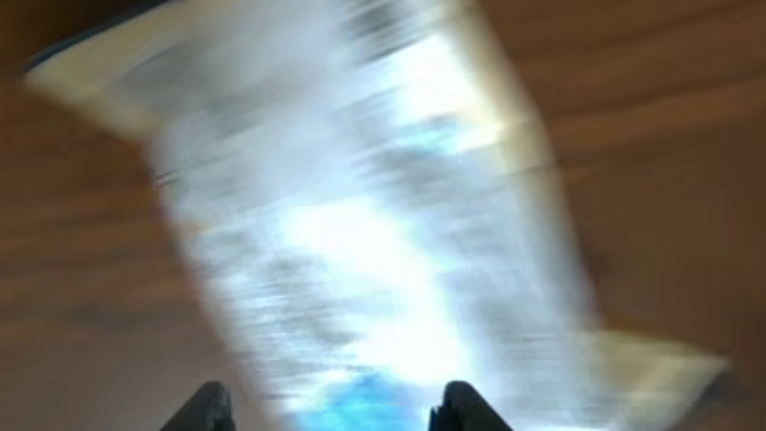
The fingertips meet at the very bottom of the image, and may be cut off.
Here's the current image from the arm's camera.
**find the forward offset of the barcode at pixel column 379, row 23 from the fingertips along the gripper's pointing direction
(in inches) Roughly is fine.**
5 in

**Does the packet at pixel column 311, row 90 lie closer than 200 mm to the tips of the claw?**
yes

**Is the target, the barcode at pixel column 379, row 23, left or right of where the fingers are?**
right

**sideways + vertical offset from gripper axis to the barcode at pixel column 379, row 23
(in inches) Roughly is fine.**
right by 1 in, up by 1 in

